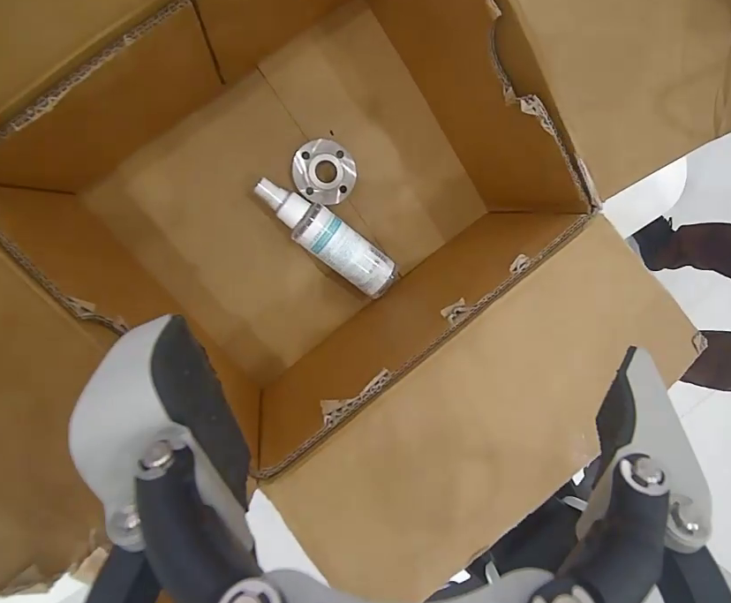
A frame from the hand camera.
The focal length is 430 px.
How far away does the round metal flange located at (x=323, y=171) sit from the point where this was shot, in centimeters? Its depth is about 37.5 cm.
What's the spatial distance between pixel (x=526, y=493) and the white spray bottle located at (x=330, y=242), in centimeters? Somewhere around 23.6 cm.
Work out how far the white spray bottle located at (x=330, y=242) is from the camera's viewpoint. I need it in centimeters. The white spray bottle located at (x=330, y=242) sits about 35.3 cm away.
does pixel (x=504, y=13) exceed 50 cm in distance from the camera Nope.
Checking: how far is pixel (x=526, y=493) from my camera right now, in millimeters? About 249 mm from the camera.
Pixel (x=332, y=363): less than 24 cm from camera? Nope.
